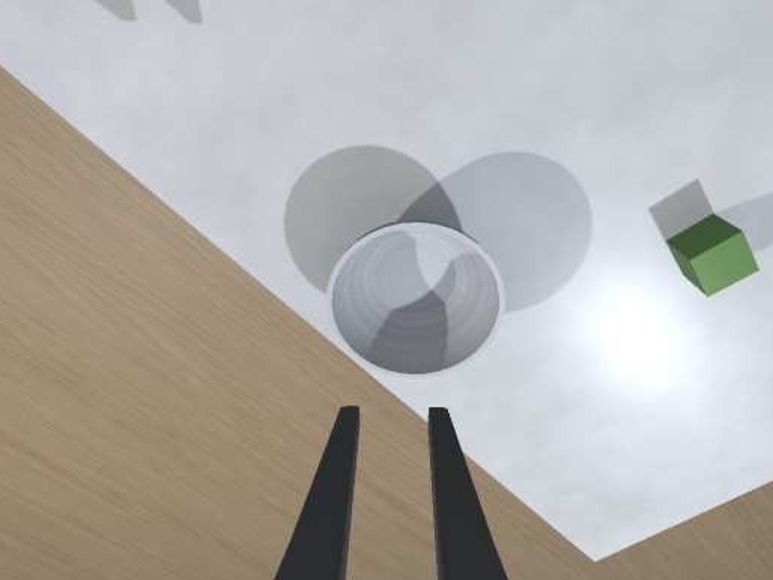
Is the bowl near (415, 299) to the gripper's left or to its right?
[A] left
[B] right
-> [B] right
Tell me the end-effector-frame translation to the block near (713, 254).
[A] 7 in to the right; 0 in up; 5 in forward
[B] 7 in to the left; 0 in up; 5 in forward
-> [A] 7 in to the right; 0 in up; 5 in forward
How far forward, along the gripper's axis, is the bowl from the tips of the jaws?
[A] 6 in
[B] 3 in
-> [A] 6 in
